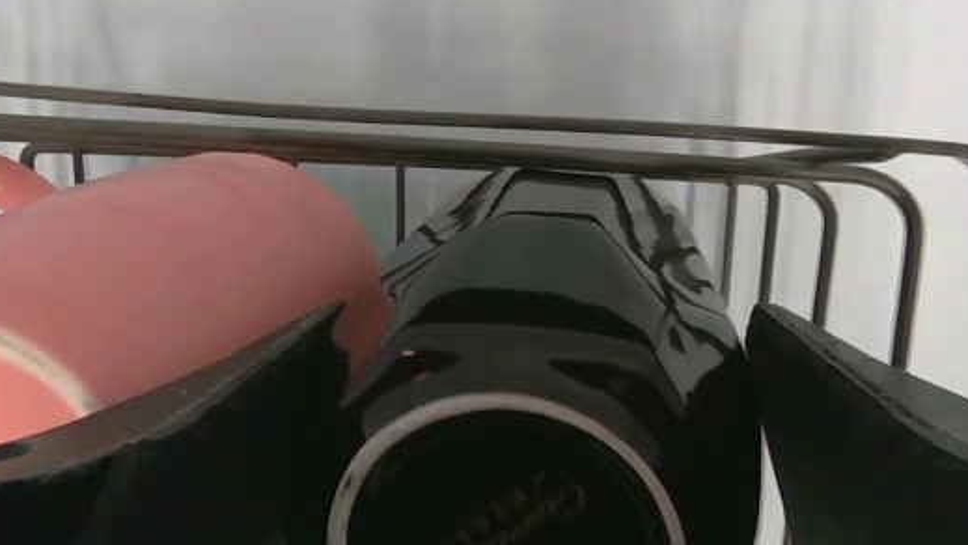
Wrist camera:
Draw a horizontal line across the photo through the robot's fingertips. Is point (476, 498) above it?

No.

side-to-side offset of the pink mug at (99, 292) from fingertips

Best guess: 0.065 m left.

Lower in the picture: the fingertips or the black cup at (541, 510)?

The black cup at (541, 510) is lower in the picture.

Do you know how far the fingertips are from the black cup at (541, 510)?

0.059 m away.

